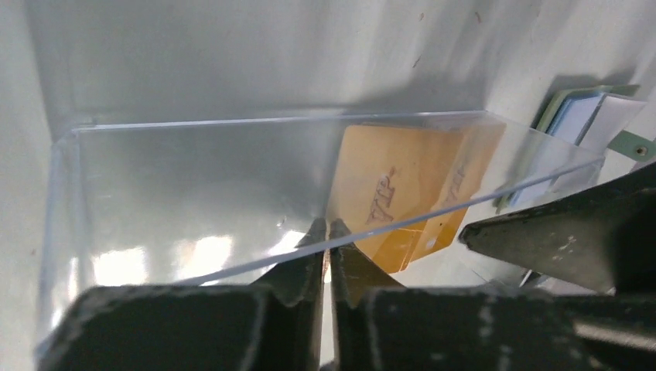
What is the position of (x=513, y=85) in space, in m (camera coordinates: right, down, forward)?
(0.106, -0.059, 0.192)

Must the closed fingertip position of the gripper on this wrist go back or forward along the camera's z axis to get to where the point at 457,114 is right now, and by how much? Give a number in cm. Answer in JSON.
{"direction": "forward", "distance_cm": 2.7}

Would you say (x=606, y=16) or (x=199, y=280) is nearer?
(x=199, y=280)

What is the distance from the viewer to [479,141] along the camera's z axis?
0.616 ft

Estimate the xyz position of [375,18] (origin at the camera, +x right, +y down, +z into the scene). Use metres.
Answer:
(0.016, -0.059, 0.117)

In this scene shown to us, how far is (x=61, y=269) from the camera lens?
99mm

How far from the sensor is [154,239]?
11.1 centimetres

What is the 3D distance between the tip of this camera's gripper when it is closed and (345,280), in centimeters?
6.8

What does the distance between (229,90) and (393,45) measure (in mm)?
66

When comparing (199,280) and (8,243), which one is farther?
(199,280)

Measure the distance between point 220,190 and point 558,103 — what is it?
0.232 m

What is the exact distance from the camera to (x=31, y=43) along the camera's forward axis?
7.2cm

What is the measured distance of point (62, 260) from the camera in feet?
0.321

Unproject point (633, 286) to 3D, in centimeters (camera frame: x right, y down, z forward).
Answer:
(13.7, 4.5, 14.9)

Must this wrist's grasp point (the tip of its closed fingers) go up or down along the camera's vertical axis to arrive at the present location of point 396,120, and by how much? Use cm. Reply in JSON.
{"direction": "up", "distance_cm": 4.9}

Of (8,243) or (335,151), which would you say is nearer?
(8,243)

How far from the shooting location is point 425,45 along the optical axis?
13.7 centimetres

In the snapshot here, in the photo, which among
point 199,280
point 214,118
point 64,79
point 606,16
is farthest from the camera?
point 606,16

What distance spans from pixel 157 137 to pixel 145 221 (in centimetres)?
2.9

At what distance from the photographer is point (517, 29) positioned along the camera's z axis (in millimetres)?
168

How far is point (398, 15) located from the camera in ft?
0.400

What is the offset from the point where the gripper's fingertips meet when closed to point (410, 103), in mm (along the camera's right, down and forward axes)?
(38, -56, 1)

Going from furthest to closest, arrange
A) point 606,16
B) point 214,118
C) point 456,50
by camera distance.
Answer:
point 606,16 > point 456,50 > point 214,118

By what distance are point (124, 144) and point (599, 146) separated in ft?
1.304

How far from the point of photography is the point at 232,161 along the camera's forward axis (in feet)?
0.376

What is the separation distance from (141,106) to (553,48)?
0.222m

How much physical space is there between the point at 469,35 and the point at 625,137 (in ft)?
0.931
